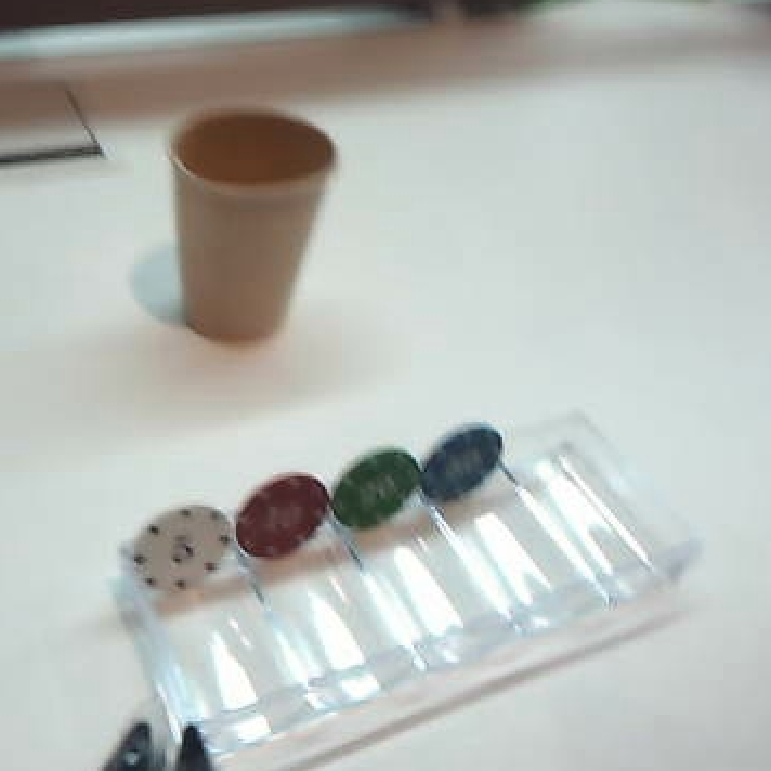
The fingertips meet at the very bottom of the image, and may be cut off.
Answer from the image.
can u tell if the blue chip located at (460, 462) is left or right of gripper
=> right
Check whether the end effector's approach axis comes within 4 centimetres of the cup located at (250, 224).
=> no
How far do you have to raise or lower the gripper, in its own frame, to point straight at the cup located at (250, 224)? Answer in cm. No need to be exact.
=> down by 7 centimetres
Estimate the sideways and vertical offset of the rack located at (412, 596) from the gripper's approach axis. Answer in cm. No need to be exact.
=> right by 7 centimetres, then down by 17 centimetres
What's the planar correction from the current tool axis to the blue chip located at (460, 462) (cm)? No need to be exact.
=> right by 9 centimetres, then down by 14 centimetres
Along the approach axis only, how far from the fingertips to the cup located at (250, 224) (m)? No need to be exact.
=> 0.32 metres
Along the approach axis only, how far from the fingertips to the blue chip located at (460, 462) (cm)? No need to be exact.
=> 26 centimetres
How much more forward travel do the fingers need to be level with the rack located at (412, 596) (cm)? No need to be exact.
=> 22 centimetres
